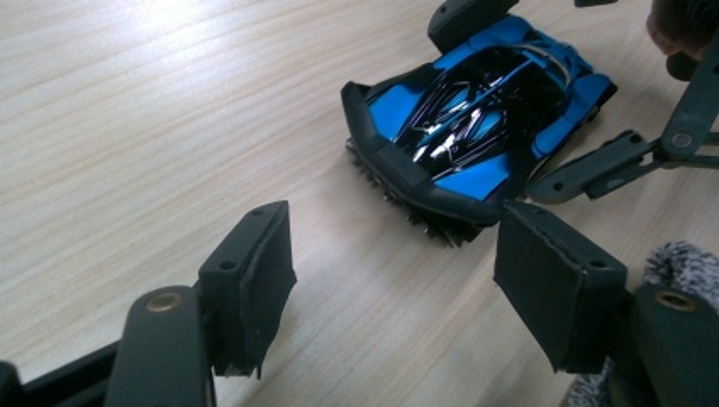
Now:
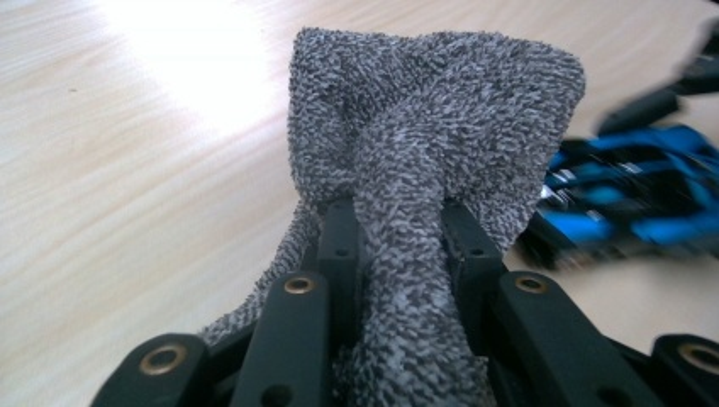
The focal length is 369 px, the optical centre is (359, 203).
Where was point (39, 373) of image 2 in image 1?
out of view
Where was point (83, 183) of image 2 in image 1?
[24, 41]
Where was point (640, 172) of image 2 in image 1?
moved
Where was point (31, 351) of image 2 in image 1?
out of view
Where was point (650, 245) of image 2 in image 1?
moved
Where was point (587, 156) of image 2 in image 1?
moved
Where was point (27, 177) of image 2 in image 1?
out of view
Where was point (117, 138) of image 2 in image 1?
out of view
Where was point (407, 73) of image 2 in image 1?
out of view
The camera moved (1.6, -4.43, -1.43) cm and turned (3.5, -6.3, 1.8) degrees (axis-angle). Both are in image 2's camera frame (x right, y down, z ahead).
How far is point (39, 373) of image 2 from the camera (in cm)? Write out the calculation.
In image 1: out of view, so can't triangulate
Depth by eye ≈ 14.1 cm
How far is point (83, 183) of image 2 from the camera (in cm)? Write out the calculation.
In image 1: (24, 41)
Lens distortion: small
With the camera's turn undone = (24, 41) rotated by (-3.5, 6.3, -1.8) degrees = (94, 88)
Parallax in y = 88 − 183 = -95 px
Pixels from centre = 88 − 203 = -115 px
Depth = (focal length × move down − pixels from centre × move ahead) / parallax = (369 × (-4.43) − (-115) × (-1.43)) / (-95) = (-1634.67 − 164.45) / (-95) = -1799.12 / (-95) = 18.9 cm
